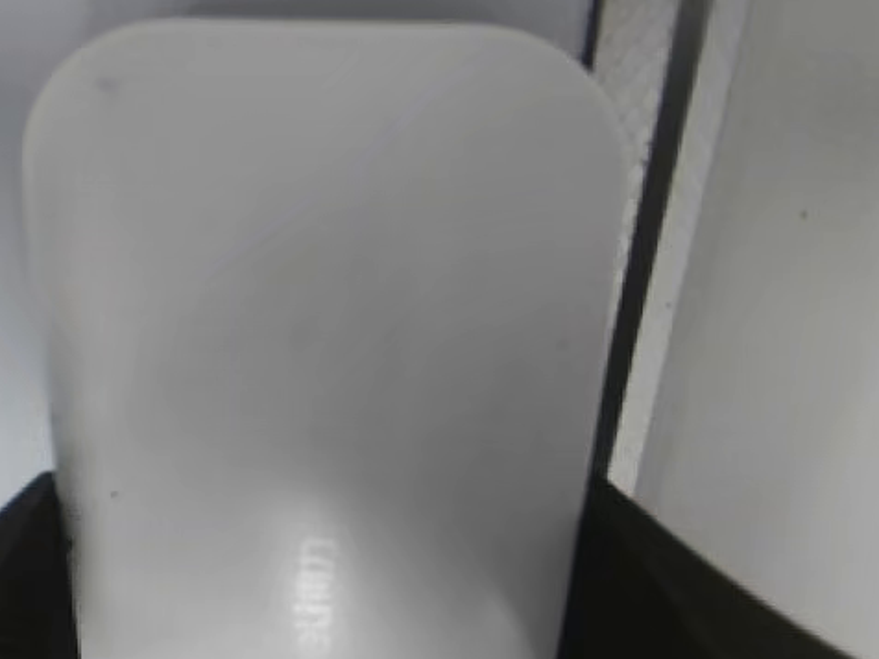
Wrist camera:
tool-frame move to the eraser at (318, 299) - 0.0 inches right, 1.4 inches up and 0.3 inches back
